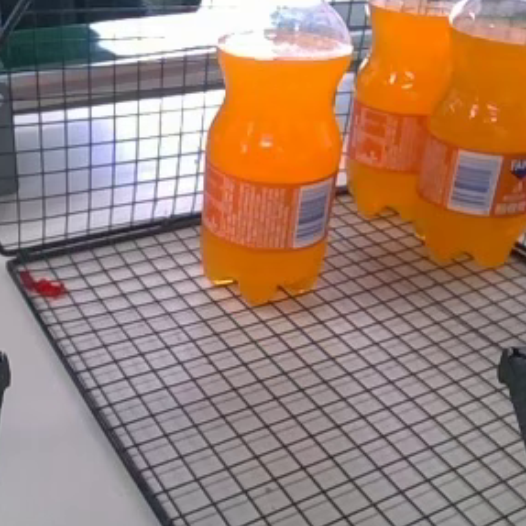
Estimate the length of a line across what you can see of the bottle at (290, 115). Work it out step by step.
Physical size ≈ 5.2 cm
Endpoints: (220, 108), (335, 121)
Size in the image = √((335 − 220)² + (121 − 108)²) = 116 px
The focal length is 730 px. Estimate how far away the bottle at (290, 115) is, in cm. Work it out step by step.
Depth = focal length × physical size ÷ size in the image = 730 × 5.2 ÷ 116 = 32.7 cm
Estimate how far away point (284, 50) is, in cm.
30.2
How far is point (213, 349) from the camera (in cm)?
34.6
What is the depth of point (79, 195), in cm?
46.8
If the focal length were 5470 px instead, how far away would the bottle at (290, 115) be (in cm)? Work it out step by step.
Depth = focal length × physical size ÷ size in the image = 5470 × 5.2 ÷ 116 = 245.2 cm
